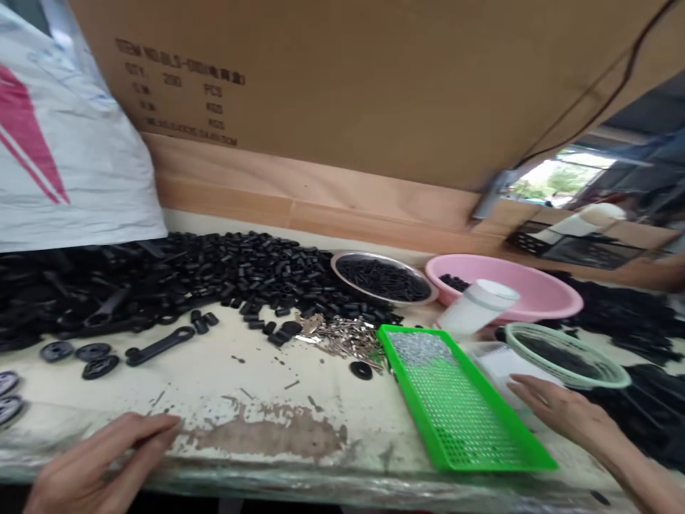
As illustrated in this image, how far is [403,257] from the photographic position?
2.523ft

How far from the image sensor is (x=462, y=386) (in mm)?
419

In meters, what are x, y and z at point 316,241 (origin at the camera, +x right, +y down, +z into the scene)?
(-0.085, -0.067, 0.694)

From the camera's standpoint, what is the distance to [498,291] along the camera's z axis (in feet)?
1.518

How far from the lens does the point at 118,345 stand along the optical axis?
0.932 ft

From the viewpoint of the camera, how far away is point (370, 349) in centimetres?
43.7

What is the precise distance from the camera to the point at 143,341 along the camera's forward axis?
11.81 inches

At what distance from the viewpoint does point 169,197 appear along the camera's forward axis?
0.594 metres

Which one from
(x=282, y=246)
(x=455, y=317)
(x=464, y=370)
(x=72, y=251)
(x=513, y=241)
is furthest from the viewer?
(x=513, y=241)

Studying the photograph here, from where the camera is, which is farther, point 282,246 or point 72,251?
point 282,246

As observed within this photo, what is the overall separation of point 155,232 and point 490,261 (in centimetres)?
92.6

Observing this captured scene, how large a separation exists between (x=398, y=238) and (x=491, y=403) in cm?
50.8

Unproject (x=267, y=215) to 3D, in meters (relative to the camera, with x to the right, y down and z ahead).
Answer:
(-0.219, -0.161, 0.619)

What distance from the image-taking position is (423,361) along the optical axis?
438 mm

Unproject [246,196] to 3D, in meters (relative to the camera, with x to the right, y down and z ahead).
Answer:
(-0.268, -0.225, 0.582)

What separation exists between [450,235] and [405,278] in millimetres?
232

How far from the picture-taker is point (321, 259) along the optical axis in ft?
2.164

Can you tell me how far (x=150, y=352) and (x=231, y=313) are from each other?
0.471 feet

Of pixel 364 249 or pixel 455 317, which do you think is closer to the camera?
pixel 455 317

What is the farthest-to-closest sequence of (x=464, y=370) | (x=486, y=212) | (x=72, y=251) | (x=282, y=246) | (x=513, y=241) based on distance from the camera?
(x=513, y=241) > (x=486, y=212) > (x=282, y=246) > (x=464, y=370) > (x=72, y=251)

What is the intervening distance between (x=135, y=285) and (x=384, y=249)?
0.656m

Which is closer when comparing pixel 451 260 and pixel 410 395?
pixel 410 395

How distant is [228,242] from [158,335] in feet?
1.127
